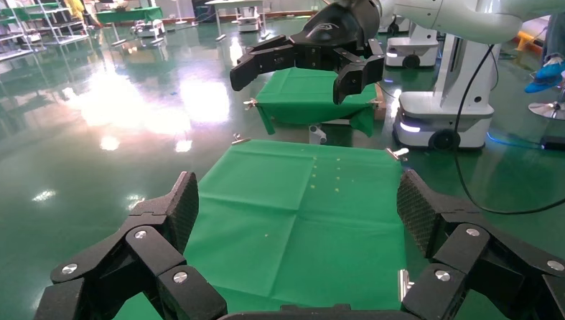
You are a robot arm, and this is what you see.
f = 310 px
In this photo, of point (184, 2) and point (110, 116), the one closer to the camera is point (110, 116).
Between point (83, 26) and point (67, 245), the more distant from the lens is point (83, 26).
Point (134, 12) sits 5.8m from the camera.
Point (101, 89) lies at roughly 3.7m from the camera.
Point (365, 208) lies at roughly 0.8m from the camera.
A string stretched from point (83, 26) to point (184, 2) would measure 2.2m.
The Euclidean distance from point (110, 116) to point (67, 245) measures 1.8m.
